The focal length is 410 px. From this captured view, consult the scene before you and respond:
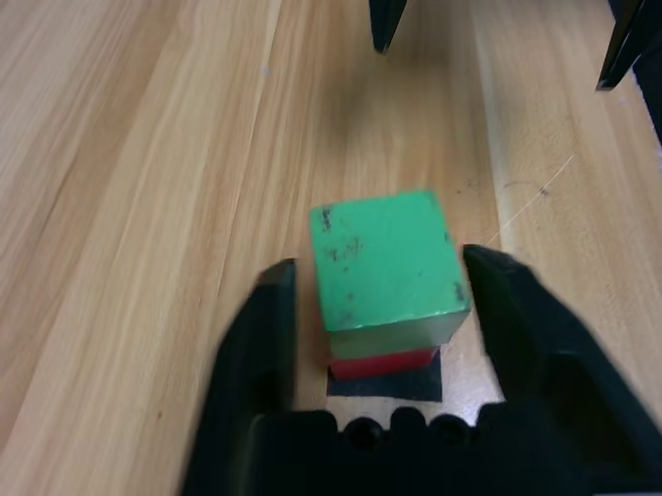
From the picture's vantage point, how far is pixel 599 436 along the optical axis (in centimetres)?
7.0

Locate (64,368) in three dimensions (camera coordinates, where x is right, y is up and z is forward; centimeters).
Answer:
(-12.3, -5.5, 18.7)

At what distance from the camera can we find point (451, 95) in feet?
0.815

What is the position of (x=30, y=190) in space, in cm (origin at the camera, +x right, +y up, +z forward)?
(-17.3, 3.5, 23.3)

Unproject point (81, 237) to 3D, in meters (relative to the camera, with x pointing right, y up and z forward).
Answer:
(-0.135, 0.007, 0.218)

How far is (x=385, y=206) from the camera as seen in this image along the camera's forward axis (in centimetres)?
13.5

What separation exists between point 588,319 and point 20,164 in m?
0.318

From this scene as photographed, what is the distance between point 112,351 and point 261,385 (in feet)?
0.462

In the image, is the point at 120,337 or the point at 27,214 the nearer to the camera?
the point at 120,337

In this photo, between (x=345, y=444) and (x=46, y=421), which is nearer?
(x=345, y=444)

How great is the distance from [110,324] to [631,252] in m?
0.253

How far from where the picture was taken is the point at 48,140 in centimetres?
25.0

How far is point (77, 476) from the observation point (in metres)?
0.166

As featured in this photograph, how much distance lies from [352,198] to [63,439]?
174 millimetres

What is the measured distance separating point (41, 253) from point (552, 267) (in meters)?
0.261

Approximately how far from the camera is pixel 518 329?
0.090 meters

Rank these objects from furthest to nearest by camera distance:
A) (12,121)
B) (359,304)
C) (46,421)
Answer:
(12,121) > (46,421) > (359,304)

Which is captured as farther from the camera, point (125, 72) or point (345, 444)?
point (125, 72)

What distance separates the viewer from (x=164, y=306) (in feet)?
0.652

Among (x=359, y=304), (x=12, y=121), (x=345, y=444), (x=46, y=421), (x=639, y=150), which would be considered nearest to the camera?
(x=345, y=444)

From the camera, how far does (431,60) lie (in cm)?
26.2

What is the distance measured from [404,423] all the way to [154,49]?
1.008 ft

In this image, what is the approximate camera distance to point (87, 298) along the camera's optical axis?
0.202 m
